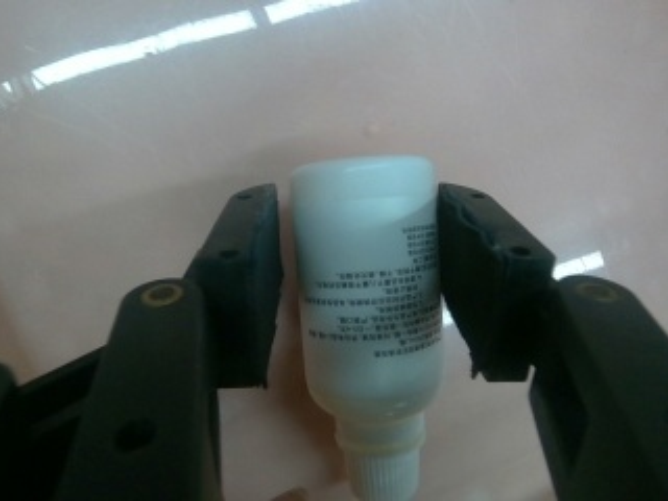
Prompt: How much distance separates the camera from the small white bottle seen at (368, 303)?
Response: Maybe 0.089 m.

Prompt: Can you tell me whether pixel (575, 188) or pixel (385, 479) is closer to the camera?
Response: I'd say pixel (385, 479).

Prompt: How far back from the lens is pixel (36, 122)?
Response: About 0.102 m from the camera.

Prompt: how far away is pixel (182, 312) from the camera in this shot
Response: About 0.070 m.

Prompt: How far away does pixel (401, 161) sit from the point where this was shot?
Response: I'd say 0.089 m.

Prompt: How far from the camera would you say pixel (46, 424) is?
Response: It's roughly 0.063 m from the lens.

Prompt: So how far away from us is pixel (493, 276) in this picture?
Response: Estimated at 0.076 m.

